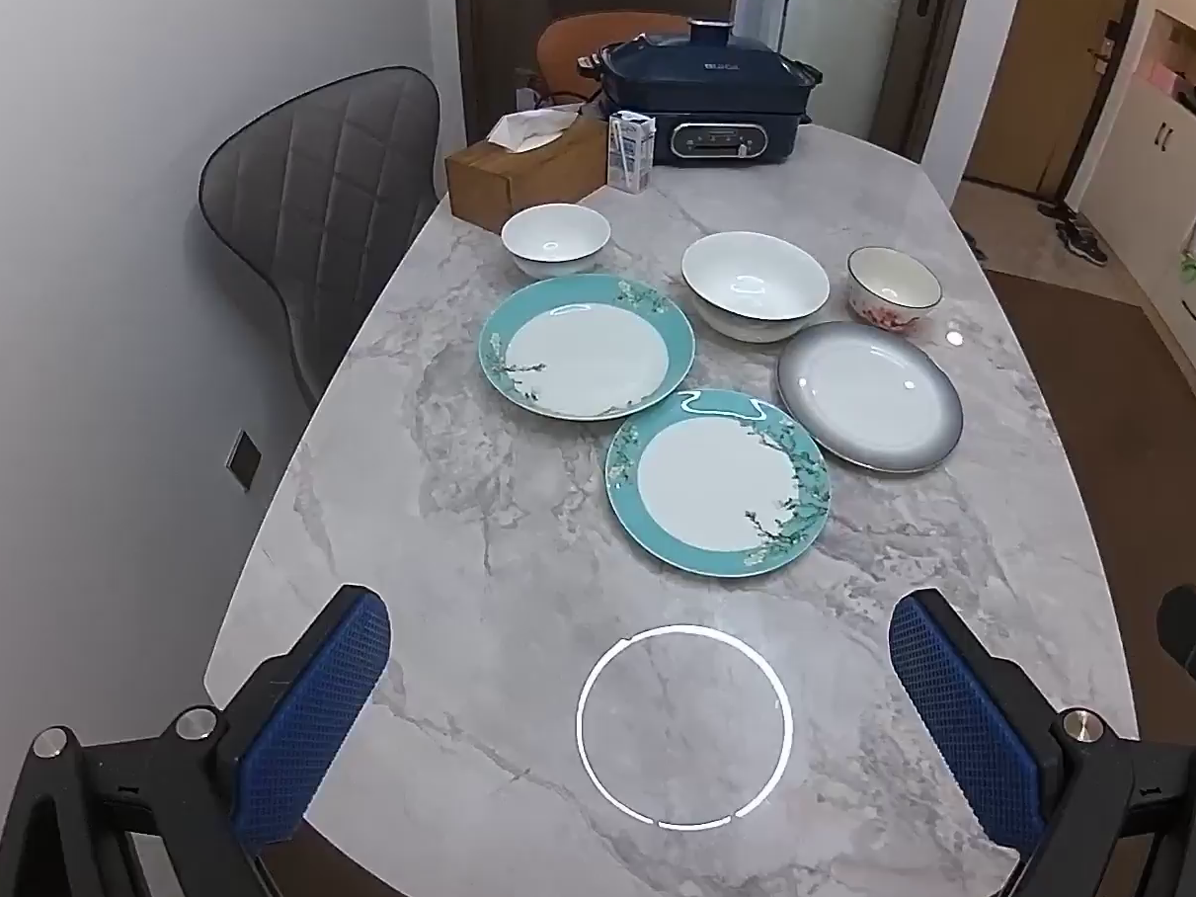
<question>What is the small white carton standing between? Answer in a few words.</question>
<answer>The tissue box and the dark blue cooker</answer>
<question>Distance from camera: which is greater, the marble table at (480, 539) or the small white bowl at (556, 240)?</question>
<answer>small white bowl</answer>
<question>How wide should I open the fingers to get around the large white bowl at (754, 285) in centimetres? Number only.</question>
<answer>16.3</answer>
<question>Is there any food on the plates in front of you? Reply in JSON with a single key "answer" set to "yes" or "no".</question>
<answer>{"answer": "no"}</answer>
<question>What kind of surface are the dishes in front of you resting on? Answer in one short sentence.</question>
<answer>They are on a grey and white table with a marble-like pattern.</answer>
